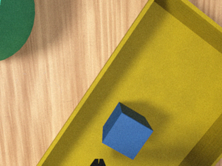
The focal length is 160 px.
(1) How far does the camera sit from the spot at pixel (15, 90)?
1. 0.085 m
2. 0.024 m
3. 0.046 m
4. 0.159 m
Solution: 4.
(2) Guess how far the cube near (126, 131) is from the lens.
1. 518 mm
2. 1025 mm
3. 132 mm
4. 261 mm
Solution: 3.
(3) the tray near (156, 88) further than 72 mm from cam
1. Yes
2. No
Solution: 1.
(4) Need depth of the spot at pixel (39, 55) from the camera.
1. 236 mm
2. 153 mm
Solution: 2.
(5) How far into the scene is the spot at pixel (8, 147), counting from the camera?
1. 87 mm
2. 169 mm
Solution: 2.
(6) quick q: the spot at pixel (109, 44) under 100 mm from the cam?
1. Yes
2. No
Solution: 2.
